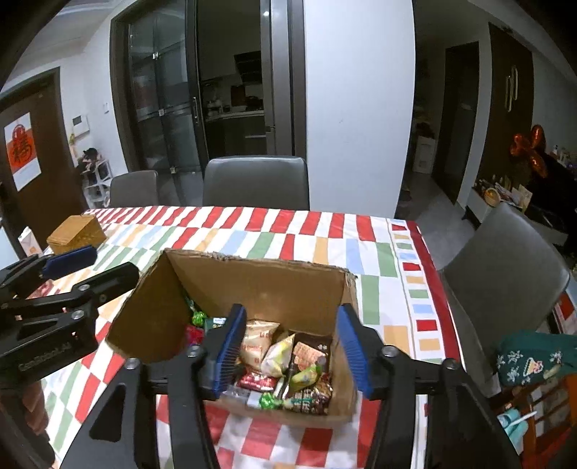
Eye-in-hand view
Quick check: how far is the point at (x=445, y=207) from the open cardboard box located at (x=252, y=281)?
A: 262.5 cm
B: 498.4 cm
=> A
Quick check: how far is the point at (x=366, y=100) from the point at (x=285, y=293)?
A: 116.0 cm
B: 169.0 cm
=> A
Quick check: how far is the point at (x=208, y=381) from the point at (x=418, y=101)?
A: 641.1 cm
B: 395.7 cm
=> B
Quick check: how far is the point at (x=428, y=185) from the point at (x=210, y=223)?
A: 1254.9 cm
B: 298.7 cm
C: 612.2 cm
=> B
